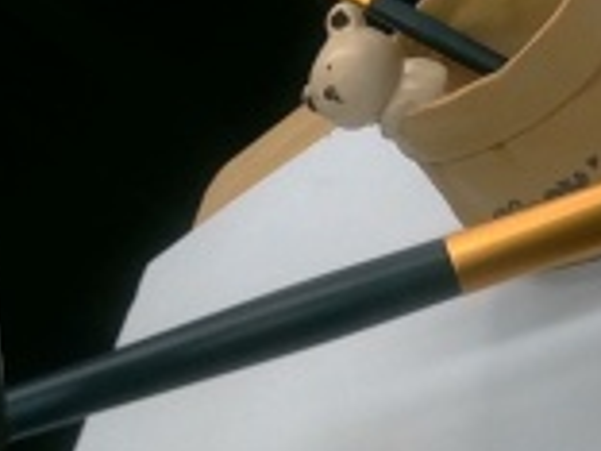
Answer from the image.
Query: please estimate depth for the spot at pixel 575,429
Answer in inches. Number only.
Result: 9
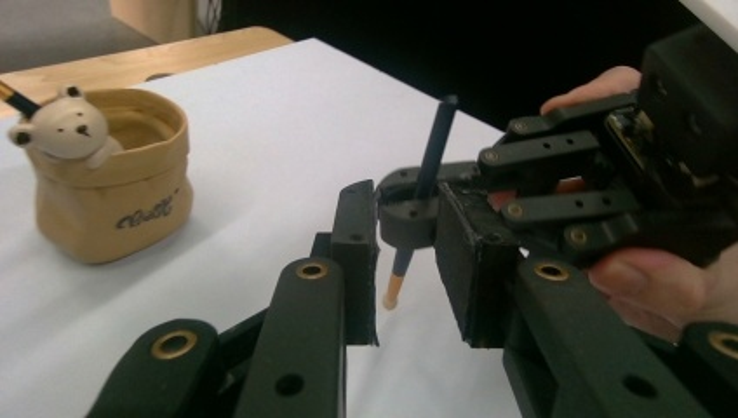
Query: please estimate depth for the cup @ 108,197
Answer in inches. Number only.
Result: 8
